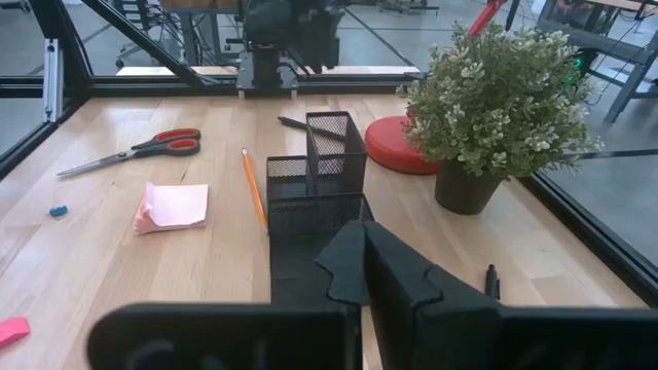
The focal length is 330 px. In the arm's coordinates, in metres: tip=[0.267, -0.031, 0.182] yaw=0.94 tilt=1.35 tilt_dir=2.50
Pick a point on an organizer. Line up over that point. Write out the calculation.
Organizer: at (314, 179)
Spot straight below the gripper: below the image
Error right in the image ≈ -0.022 m
Error up in the image ≈ 0.243 m
Image right, in the arm's axes = (cos(yaw), sin(yaw)) = (cos(0.94), sin(0.94)) = (0.590, 0.808)
Image up, in the arm's axes = (-sin(yaw), cos(yaw)) = (-0.808, 0.590)
Move = error right × image right + error up × image up = -0.022 × (0.590, 0.808) + 0.243 × (-0.808, 0.590) = (-0.209, 0.126) m
Goal = tip + move = (0.267, -0.031) + (-0.209, 0.126) = (0.058, 0.095) m
Length of the move = √((-0.209)² + 0.126²) = 0.244 m
Already lined up (within 0.02 m)? 0.244 ≥ 0.02, so no
